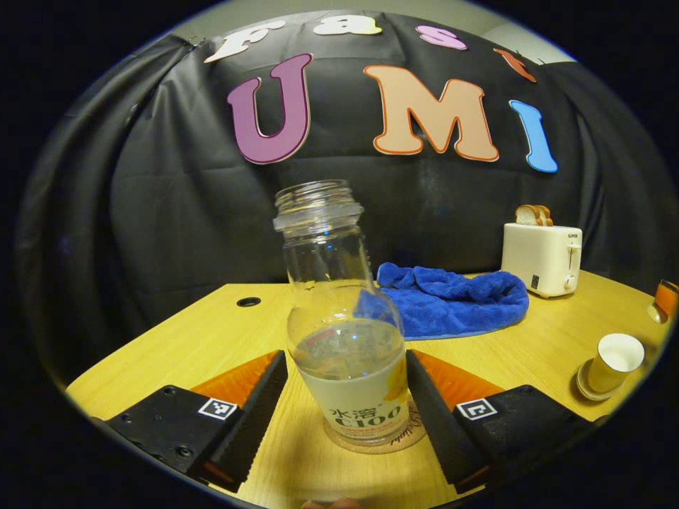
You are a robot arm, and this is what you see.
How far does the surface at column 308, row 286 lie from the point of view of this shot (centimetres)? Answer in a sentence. The distance from the camera to the surface at column 308, row 286 is 10.6 centimetres.
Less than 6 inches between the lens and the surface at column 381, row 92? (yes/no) no
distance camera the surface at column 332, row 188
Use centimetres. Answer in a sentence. The estimated depth of the surface at column 332, row 188 from the camera is 10.3 centimetres.
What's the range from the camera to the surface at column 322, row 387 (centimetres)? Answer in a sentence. The surface at column 322, row 387 lies at roughly 9.9 centimetres from the camera.
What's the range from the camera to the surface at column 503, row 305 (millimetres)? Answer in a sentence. Looking through the camera, the surface at column 503, row 305 is about 271 millimetres away.
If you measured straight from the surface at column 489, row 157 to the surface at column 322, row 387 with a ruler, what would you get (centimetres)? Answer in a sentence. The vector from the surface at column 489, row 157 to the surface at column 322, row 387 has a length of 62.1 centimetres.
